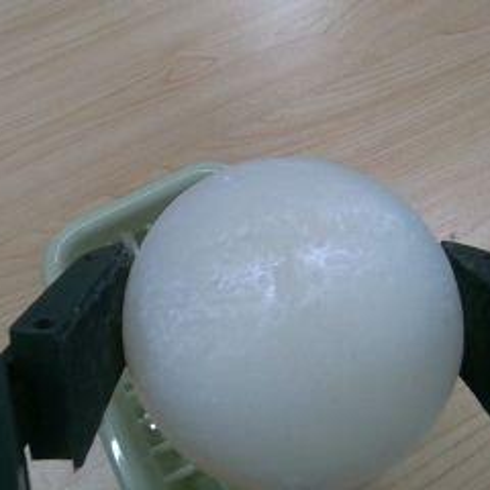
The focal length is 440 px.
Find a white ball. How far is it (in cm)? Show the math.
Pixel: (292, 313)
Edges: (125, 323), (460, 323)
Size in pixels = 460 - 125 = 335 px
Actual size: about 5.9 cm
Depth = focal length * actual size / size in pixels = 440 * 5.9 / 335 = 7.7 cm
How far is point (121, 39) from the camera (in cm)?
25.0
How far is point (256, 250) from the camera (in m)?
0.075
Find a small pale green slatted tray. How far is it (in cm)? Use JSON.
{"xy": [148, 464], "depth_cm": 13.2}
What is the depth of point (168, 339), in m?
0.074
